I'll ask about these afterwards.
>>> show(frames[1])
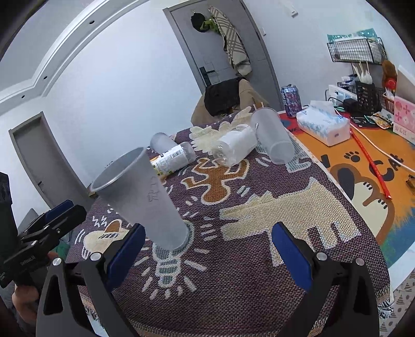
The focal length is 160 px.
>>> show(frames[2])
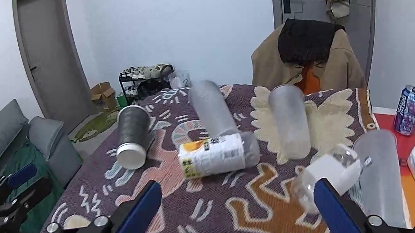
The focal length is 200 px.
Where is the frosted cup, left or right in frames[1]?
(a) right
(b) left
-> (b)
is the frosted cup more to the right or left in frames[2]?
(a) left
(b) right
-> (b)
